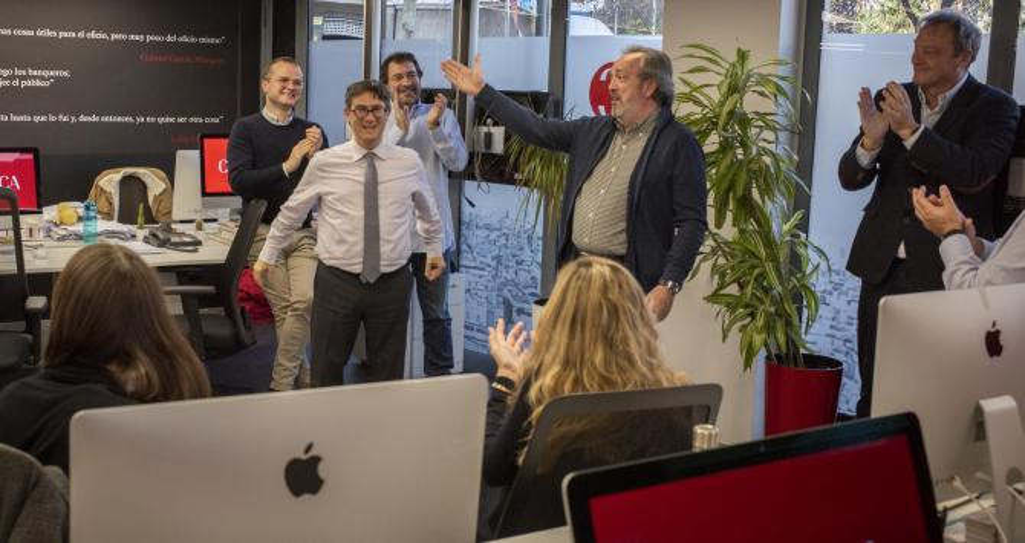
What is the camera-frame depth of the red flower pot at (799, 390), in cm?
463.3
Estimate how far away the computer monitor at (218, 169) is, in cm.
652.3
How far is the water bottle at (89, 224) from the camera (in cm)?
607.8
